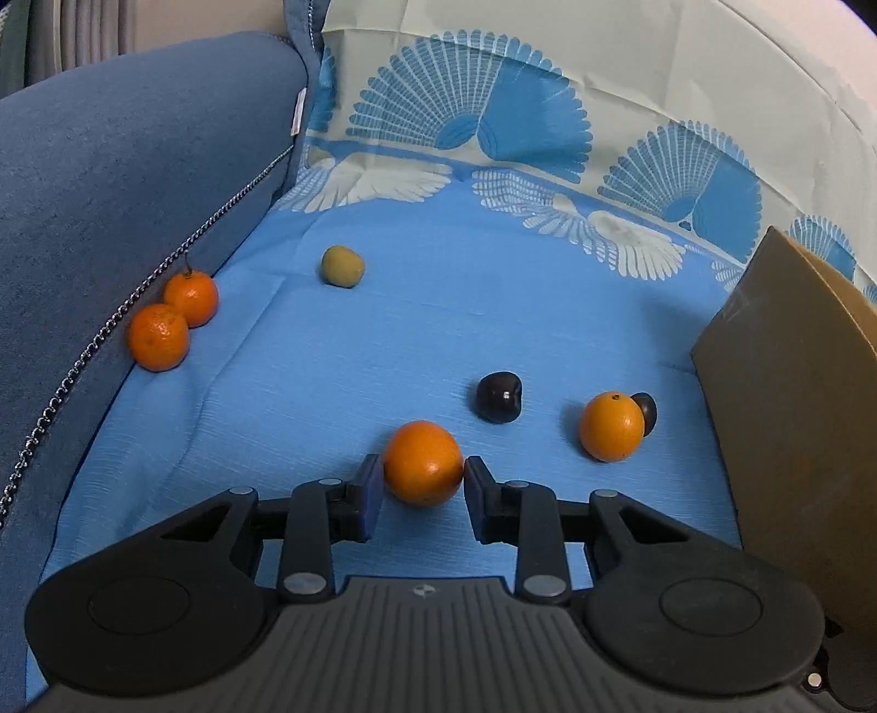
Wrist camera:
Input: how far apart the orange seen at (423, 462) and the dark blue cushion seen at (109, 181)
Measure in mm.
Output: 205
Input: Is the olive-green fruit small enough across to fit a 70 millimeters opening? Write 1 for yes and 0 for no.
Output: 1
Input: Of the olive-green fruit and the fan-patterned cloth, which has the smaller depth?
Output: olive-green fruit
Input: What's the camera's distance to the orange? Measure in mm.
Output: 148
